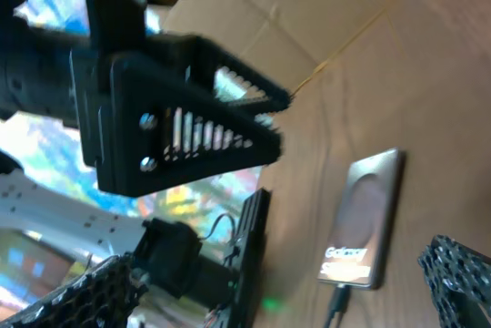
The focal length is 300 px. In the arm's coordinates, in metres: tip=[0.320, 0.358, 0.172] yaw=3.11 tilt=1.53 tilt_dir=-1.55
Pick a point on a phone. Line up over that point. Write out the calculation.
Phone: pixel (355, 255)
Where the gripper would land: below the image
Error right in the image ~ -0.049 m
Error up in the image ~ 0.154 m
Image right, in the arm's axes = (cos(yaw), sin(yaw)) = (cos(3.11), sin(3.11)) = (-1.000, 0.032)
Image up, in the arm's axes = (-sin(yaw), cos(yaw)) = (-0.032, -1.000)
Move = error right * image right + error up * image up = -0.049 * (-1.000, 0.032) + 0.154 * (-0.032, -1.000) = (0.044, -0.156) m
New position = tip + move = (0.320, 0.358) + (0.044, -0.156) = (0.364, 0.202) m
Distance to move = sqrt(0.044**2 + (-0.156)**2) = 0.162 m
Already lined up (within 0.02 m)? 0.162 >= 0.02, so no
